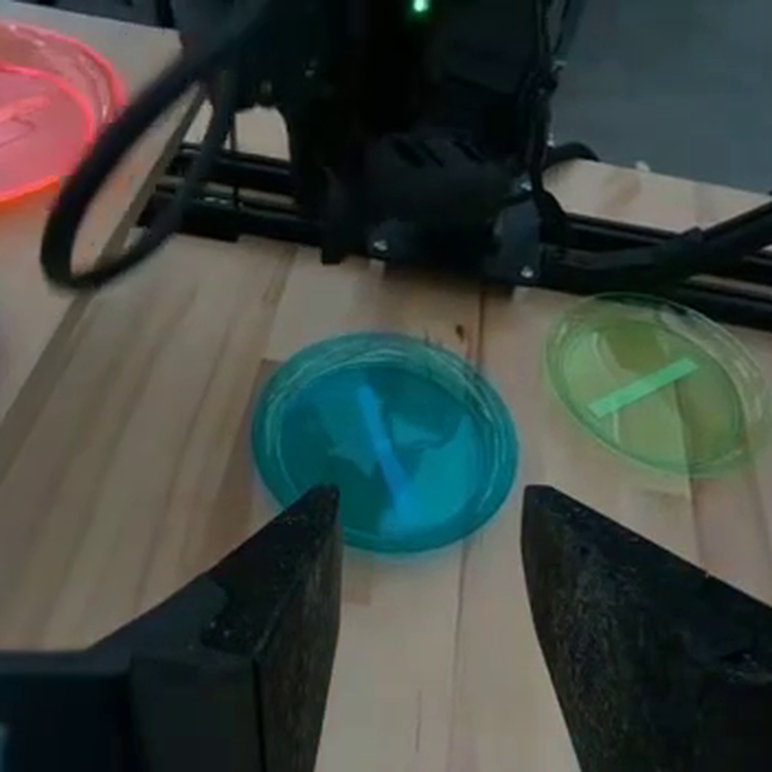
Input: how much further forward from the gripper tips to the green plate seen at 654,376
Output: 0.37 meters
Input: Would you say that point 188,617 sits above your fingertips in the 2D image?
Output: no
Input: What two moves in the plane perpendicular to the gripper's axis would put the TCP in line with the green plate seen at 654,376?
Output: 0.18 meters right; 0.09 meters down
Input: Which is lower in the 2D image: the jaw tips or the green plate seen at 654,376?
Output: the jaw tips
